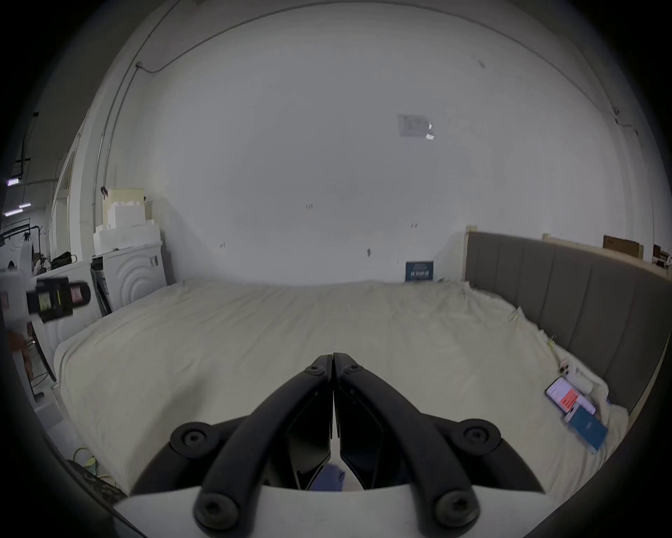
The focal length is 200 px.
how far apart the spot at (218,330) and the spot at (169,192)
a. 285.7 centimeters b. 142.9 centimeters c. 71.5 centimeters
b
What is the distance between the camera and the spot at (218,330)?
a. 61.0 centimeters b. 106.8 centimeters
a
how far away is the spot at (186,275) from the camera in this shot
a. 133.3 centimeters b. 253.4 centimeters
a
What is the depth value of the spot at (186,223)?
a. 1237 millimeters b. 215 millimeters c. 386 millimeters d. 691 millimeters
a
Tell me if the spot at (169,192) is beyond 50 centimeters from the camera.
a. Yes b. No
a
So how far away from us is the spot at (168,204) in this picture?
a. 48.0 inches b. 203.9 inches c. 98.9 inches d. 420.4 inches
a
